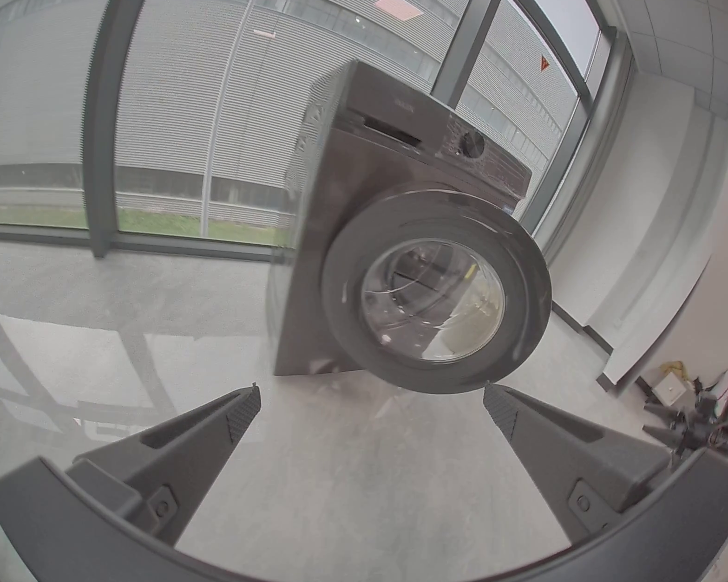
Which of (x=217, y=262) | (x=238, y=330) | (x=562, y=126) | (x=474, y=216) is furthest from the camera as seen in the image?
(x=562, y=126)

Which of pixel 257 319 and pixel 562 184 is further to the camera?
pixel 562 184

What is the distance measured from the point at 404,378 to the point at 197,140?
3.854 ft

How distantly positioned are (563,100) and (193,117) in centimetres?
254.0

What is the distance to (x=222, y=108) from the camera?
724 millimetres

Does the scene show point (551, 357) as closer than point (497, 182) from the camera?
No

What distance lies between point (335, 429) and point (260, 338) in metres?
0.405

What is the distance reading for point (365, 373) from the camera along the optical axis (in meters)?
0.876

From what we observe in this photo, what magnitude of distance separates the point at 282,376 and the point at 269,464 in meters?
0.282

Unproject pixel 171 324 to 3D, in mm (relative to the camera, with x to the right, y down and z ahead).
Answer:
(-672, 132, 709)

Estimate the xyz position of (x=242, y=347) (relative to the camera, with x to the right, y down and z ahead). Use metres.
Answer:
(-0.416, 0.199, 0.771)

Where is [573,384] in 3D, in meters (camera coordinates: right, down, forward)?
(1.380, 0.661, 1.235)

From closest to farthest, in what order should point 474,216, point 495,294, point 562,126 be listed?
1. point 474,216
2. point 495,294
3. point 562,126

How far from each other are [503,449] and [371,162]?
1058 millimetres

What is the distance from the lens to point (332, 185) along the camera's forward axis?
40.4cm

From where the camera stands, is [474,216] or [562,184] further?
[562,184]

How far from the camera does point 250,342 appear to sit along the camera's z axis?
79.8 centimetres

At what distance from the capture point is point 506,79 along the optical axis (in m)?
0.987

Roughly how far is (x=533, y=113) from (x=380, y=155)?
1.777 meters

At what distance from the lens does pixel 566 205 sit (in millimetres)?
1663

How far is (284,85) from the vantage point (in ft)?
2.473

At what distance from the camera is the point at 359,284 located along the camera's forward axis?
0.520 meters

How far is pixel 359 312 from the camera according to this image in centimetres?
55.9
